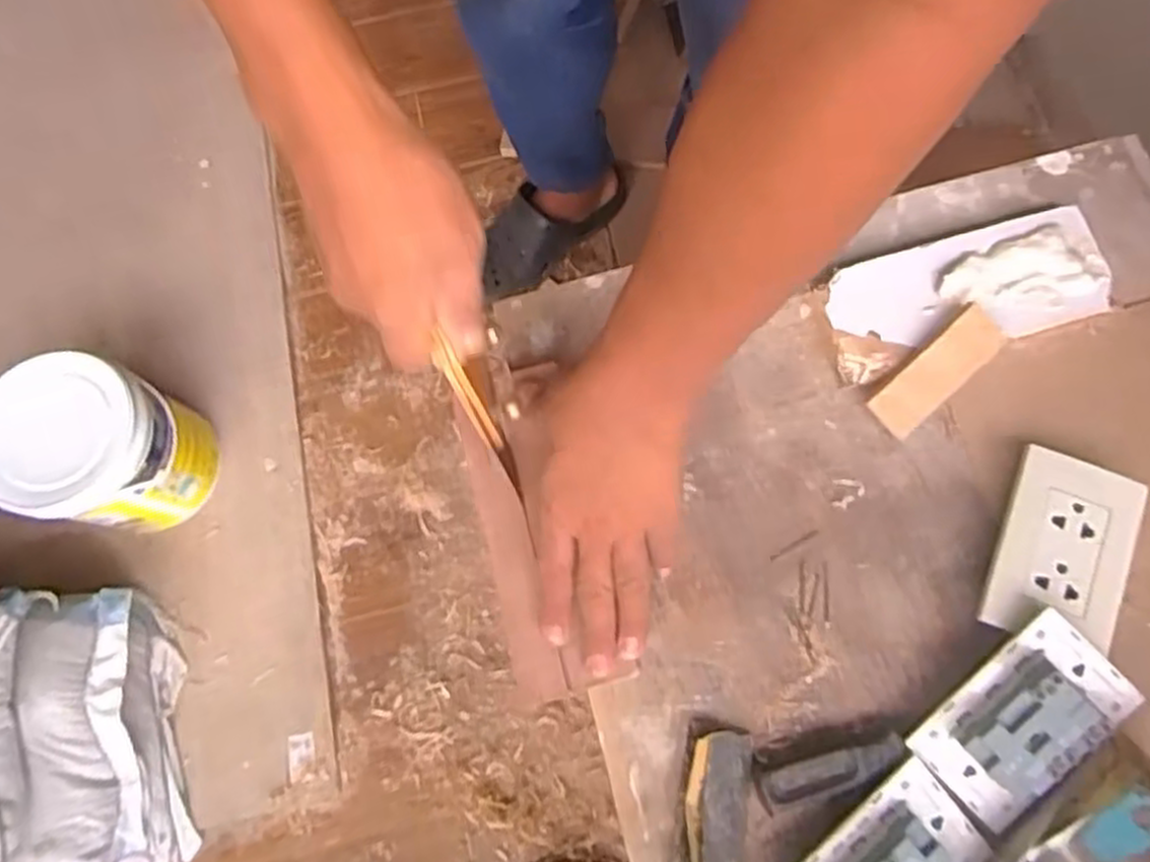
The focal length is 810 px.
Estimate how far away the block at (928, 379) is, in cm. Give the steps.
Opposite edges: (880, 424), (994, 319)
True size ~ 10.2 cm
Apparent size = sqrt((994 - 880)**2 + (424 - 319)**2) = 155 px
Distance from the camera = focal length * true size / apparent size = 810 * 10.2 / 155 = 53.3 cm
